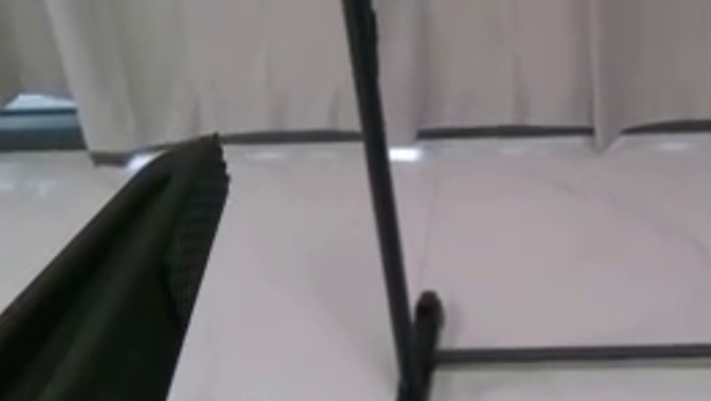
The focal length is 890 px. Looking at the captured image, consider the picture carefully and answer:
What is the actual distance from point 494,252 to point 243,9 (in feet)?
2.264

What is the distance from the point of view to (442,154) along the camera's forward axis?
1.698 meters

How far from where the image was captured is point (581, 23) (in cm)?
161.6

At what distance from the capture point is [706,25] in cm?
158.9

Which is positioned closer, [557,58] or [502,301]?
[502,301]

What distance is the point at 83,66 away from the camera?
1717mm

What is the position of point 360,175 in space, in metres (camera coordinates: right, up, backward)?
(0.018, 0.045, -1.646)

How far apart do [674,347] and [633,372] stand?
6.3 cm

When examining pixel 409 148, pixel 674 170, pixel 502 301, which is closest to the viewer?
pixel 502 301

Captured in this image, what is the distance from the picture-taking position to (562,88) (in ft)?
5.531

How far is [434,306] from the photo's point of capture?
1245 mm

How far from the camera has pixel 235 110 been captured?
1.817m

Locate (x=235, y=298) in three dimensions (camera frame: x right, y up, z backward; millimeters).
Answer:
(-171, -147, -1375)

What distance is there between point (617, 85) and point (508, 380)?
72.8cm

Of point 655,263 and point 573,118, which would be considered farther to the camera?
point 573,118

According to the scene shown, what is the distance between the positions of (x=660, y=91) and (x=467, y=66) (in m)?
0.380

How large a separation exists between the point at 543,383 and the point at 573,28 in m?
0.770

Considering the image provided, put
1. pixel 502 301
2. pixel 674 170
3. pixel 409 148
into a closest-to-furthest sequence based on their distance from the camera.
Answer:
pixel 502 301, pixel 674 170, pixel 409 148

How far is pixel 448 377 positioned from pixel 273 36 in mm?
826

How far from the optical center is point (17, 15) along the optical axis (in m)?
1.777

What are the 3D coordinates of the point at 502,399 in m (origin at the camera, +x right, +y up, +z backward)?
(0.190, -0.253, -1.111)

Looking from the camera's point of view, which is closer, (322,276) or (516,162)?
(322,276)

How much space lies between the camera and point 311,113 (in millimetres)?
1777
